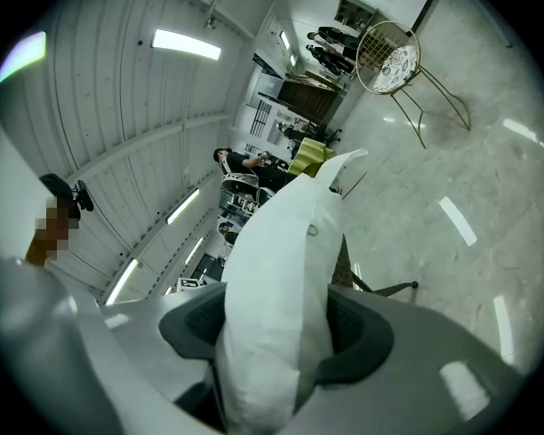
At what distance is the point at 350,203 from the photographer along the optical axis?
1.313m

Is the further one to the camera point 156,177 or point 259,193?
point 156,177

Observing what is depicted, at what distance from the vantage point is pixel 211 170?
4054 mm

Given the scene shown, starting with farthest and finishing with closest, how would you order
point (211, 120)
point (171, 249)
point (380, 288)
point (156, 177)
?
1. point (171, 249)
2. point (211, 120)
3. point (156, 177)
4. point (380, 288)

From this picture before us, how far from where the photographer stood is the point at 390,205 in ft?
2.601

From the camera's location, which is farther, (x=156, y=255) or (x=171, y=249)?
(x=171, y=249)

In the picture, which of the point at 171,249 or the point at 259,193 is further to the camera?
the point at 171,249

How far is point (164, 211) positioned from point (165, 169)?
3.501 feet

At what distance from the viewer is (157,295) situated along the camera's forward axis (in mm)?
3086

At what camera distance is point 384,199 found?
0.875 metres

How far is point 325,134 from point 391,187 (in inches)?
96.70

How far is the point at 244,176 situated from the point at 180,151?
206.1 centimetres

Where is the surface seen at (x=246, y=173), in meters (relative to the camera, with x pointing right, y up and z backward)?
(-0.292, 0.507, -1.490)

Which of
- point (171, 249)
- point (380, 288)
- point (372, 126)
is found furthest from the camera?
point (171, 249)

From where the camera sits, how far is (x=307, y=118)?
418.0 centimetres

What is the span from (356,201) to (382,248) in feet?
2.072

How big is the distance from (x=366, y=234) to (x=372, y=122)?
1.647 metres

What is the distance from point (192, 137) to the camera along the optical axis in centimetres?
245.1

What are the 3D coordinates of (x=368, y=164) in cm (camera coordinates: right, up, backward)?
(105.4, 58.2, -122.8)

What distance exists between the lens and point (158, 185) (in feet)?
7.194

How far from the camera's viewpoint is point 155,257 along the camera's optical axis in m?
2.848

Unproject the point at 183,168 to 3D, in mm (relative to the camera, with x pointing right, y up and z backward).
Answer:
(-2036, 1139, -2674)

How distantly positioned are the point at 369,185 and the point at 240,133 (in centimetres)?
350.4
